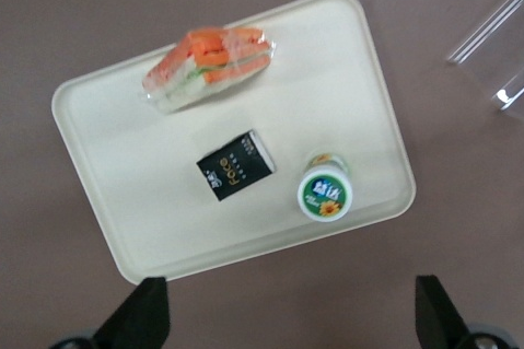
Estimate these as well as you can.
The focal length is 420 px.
how far forward along the gripper's axis is the tray near column 108, row 178 relative to the finger tips
Measure in cm. Round it. 35 centimeters
lateral delta fingertips to the tray near column 108, row 178
Measure in cm. Round it. left by 25 centimeters
